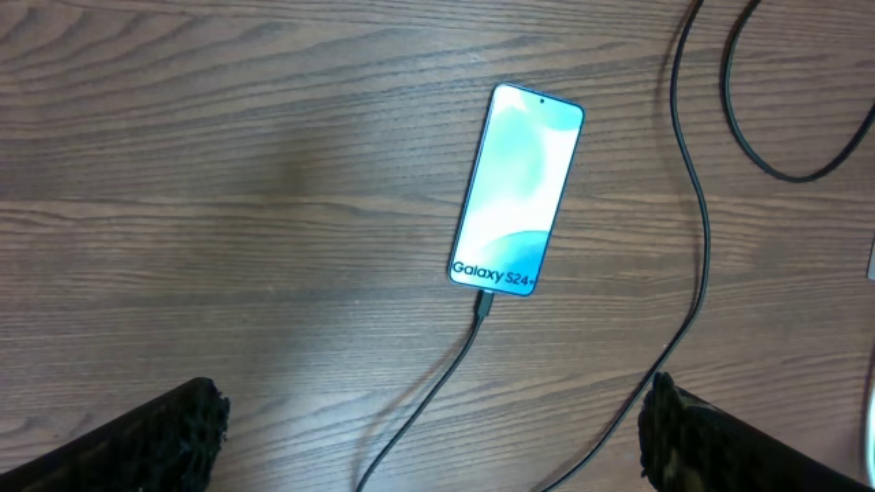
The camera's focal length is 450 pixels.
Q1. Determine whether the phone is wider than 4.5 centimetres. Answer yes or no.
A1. Yes

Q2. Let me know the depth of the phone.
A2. Roughly 34.0 centimetres

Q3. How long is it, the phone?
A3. Roughly 15.8 centimetres

